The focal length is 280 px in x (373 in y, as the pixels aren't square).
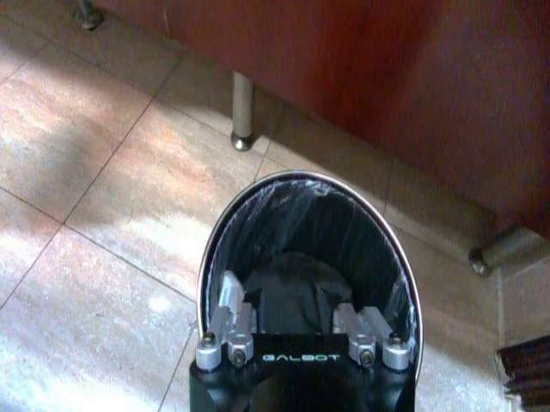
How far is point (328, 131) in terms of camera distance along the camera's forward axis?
0.744 m

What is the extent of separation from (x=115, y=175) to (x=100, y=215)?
0.253 ft

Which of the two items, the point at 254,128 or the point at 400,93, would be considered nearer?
the point at 400,93

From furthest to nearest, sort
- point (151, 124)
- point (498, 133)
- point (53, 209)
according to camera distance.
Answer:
1. point (151, 124)
2. point (53, 209)
3. point (498, 133)

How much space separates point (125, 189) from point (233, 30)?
13.71 inches

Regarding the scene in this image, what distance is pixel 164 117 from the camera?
689 millimetres

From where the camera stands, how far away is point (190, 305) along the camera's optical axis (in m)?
0.537

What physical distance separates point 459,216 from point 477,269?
0.356ft

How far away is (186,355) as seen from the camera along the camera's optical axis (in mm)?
501

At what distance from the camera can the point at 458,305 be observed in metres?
0.614

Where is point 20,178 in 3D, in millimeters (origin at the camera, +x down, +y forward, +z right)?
(-50, 572, -523)

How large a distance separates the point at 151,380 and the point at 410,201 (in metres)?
0.637

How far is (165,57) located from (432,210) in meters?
0.763

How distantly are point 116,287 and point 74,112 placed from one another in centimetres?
35.4

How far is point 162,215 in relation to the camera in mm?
596

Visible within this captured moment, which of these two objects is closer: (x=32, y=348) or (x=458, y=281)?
(x=32, y=348)

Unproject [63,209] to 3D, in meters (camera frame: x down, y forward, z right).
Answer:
(-0.003, 0.564, -0.430)

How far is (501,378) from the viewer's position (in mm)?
563

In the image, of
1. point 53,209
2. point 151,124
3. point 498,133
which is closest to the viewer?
point 498,133

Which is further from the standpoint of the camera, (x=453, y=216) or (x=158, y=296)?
(x=453, y=216)

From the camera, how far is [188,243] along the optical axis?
1.908 feet

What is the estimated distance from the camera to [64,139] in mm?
623

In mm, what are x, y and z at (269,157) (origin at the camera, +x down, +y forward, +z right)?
(-100, 690, -18)
